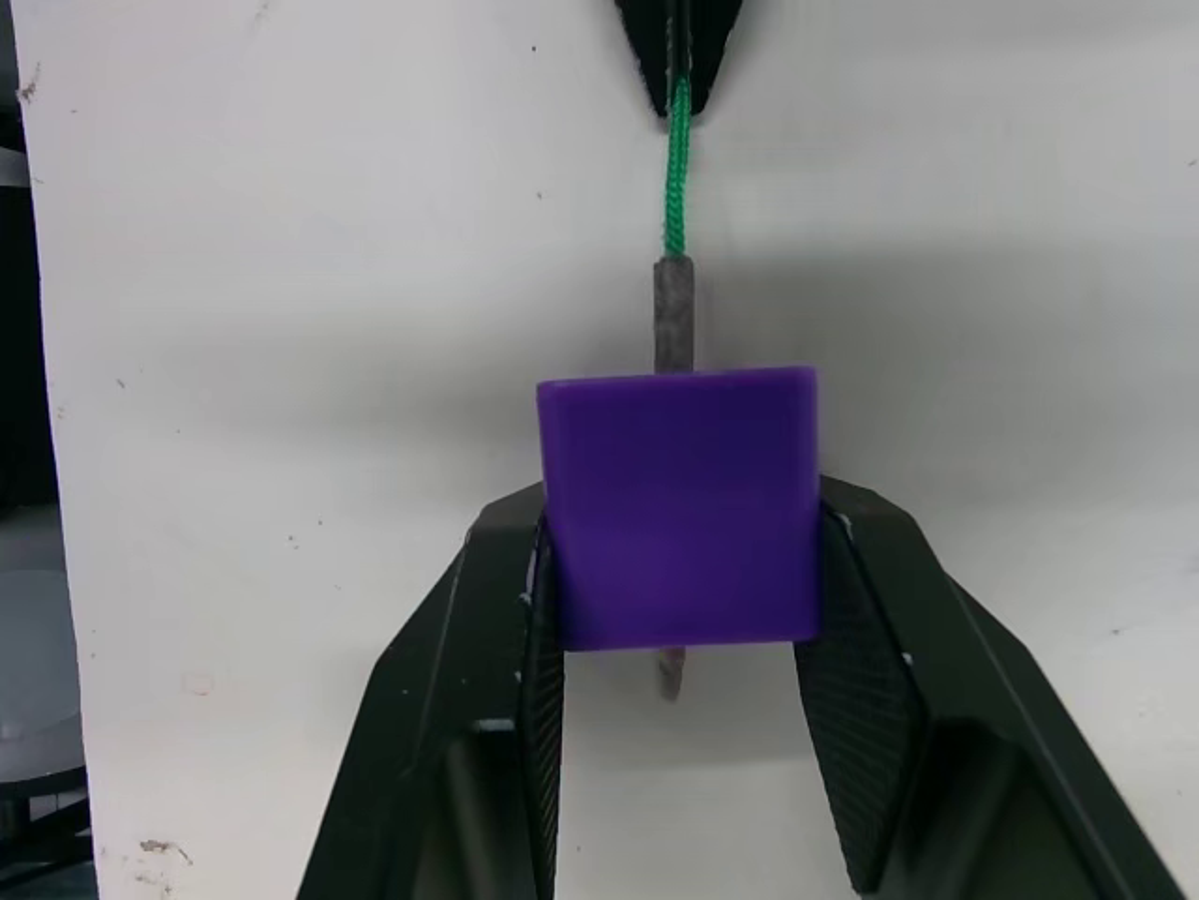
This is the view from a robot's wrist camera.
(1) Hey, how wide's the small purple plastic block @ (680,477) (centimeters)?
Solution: 2.9cm
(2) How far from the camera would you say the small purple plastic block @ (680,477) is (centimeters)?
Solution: 7.6cm
